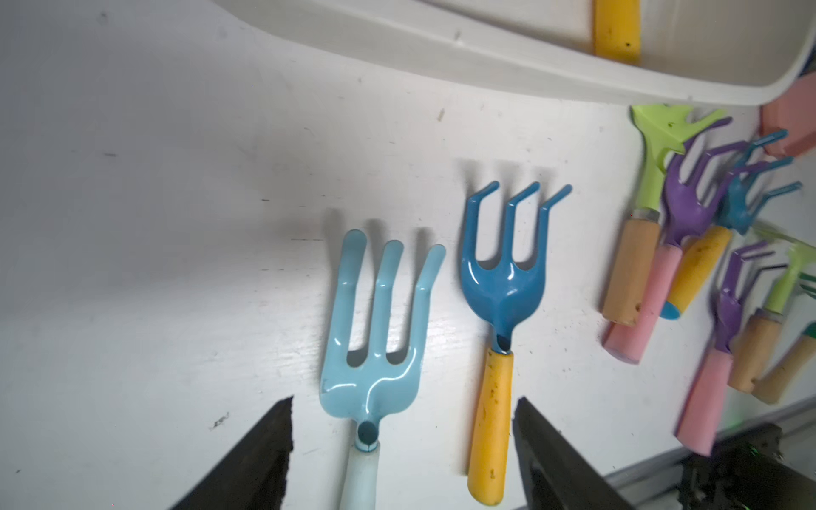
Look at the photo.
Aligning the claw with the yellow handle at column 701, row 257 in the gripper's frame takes 272 millimetres right and 36 millimetres down.
